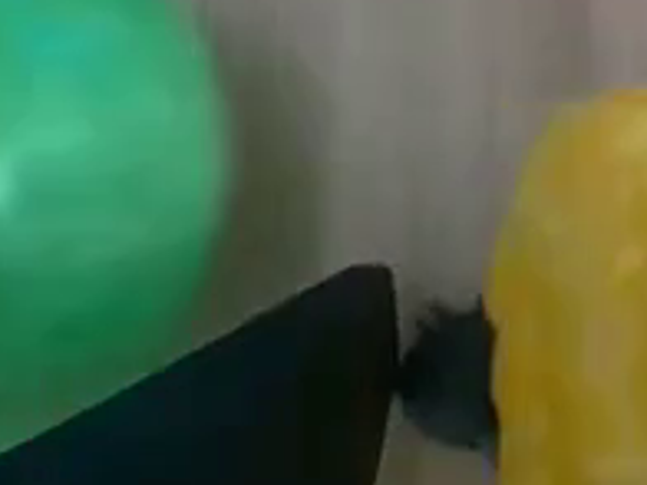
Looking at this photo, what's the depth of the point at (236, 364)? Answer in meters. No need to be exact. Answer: That's 0.09 m.
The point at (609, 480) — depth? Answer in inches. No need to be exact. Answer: It's 3 in away.
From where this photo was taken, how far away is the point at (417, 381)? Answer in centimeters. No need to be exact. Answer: I'd estimate 12 cm.
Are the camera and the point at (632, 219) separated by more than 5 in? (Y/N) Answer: N
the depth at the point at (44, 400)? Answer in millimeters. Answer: About 98 mm from the camera.
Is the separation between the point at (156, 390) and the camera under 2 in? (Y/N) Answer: N
